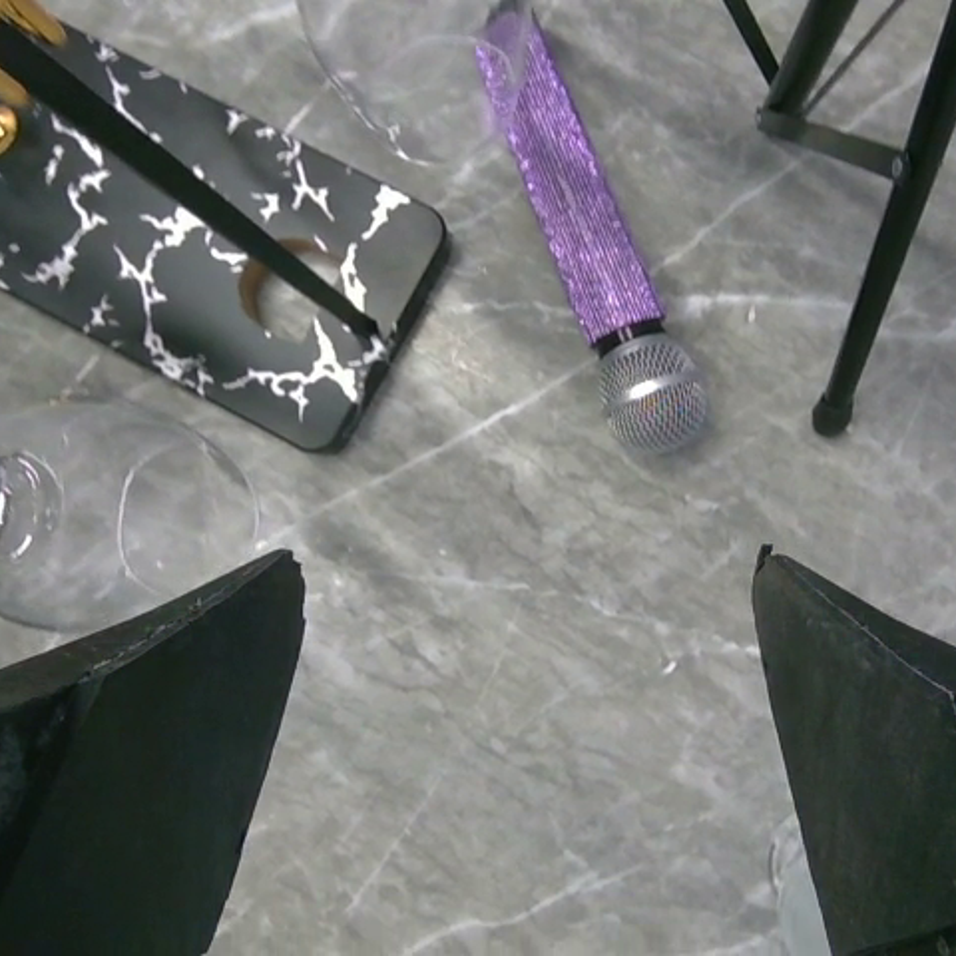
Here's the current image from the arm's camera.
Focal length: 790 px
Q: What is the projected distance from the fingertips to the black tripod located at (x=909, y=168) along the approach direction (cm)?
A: 16.5
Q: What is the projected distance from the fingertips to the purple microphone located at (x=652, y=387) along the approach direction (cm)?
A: 17.9
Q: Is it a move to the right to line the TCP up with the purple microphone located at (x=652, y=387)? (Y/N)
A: Y
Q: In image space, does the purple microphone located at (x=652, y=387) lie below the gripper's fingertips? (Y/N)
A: N
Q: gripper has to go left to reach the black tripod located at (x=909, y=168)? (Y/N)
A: N
